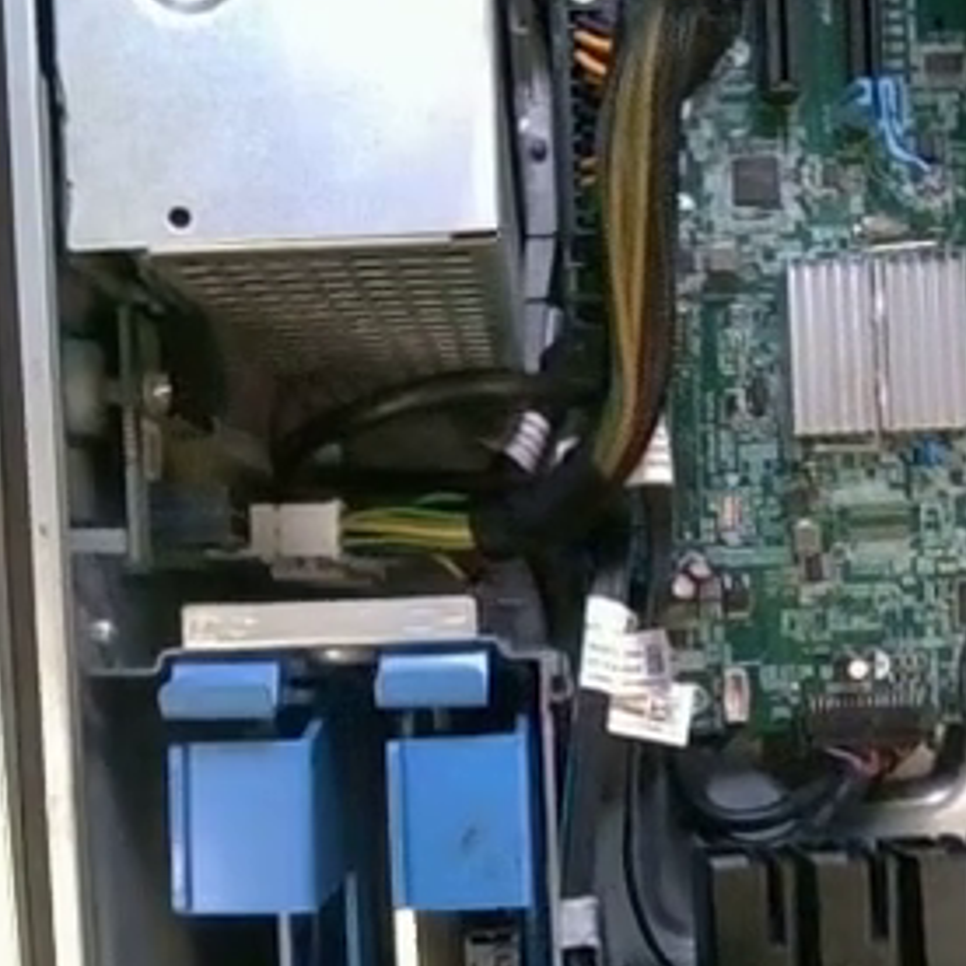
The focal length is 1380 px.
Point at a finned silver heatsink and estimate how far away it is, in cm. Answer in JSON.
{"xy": [876, 320], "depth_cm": 33.4}
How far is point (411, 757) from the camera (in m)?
0.208
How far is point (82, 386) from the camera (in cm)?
20.4
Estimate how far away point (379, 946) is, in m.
0.261
